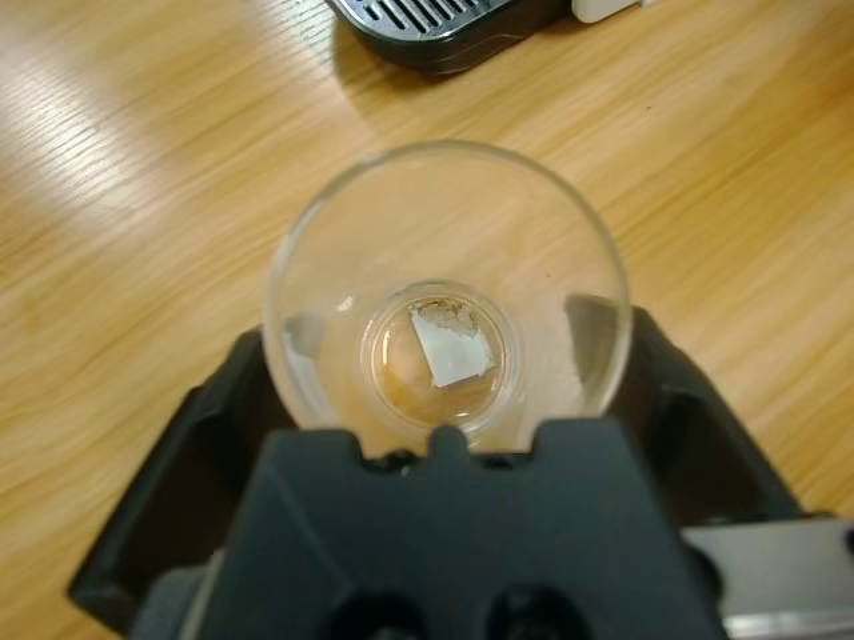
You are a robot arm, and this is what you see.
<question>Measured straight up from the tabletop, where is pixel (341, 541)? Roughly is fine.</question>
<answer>Roughly 106 mm</answer>
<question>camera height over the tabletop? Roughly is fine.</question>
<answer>Roughly 156 mm</answer>
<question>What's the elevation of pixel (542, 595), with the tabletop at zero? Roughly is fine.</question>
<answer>Roughly 111 mm</answer>
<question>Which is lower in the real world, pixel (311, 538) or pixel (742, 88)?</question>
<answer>Pixel (742, 88)</answer>
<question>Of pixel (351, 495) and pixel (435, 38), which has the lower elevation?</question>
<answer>Pixel (435, 38)</answer>
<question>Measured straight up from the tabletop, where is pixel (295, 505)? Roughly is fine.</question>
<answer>Roughly 103 mm</answer>
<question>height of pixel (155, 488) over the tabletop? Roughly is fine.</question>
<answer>Roughly 85 mm</answer>
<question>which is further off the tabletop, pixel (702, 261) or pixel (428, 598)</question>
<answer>Pixel (428, 598)</answer>
